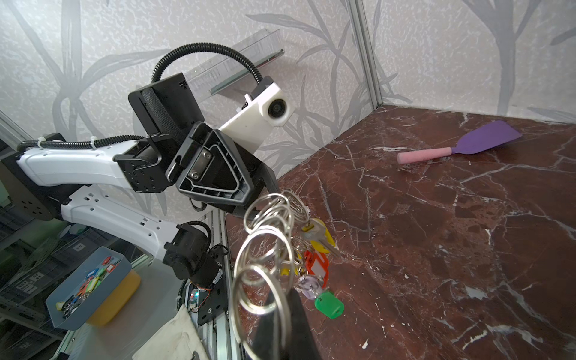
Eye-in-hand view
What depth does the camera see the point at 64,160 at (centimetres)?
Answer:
28.6 cm.
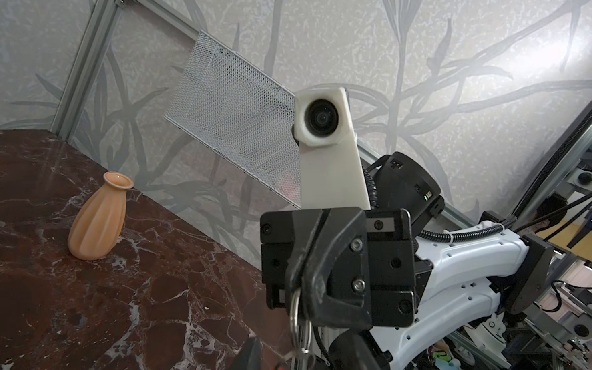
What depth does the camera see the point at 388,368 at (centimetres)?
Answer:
34.2 cm.
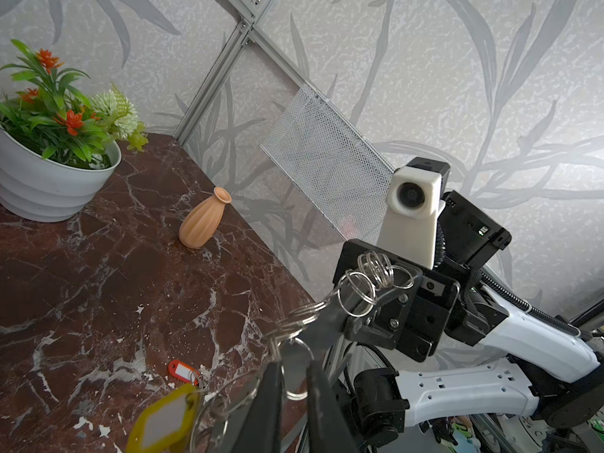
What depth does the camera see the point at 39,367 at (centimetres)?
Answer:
26.9 cm.
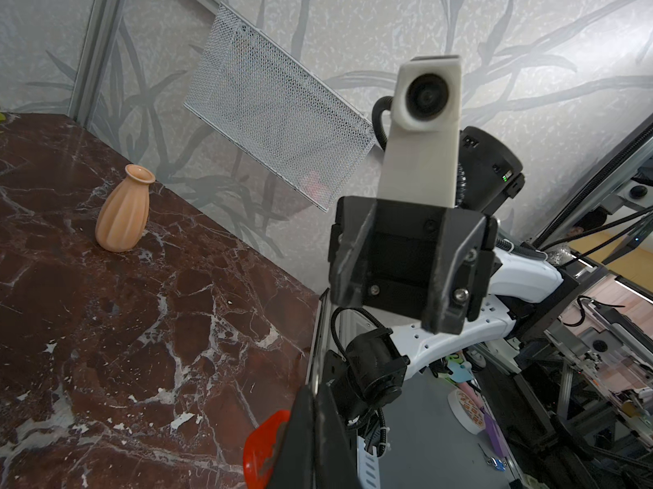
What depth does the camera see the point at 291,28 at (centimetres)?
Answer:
55.6 cm.
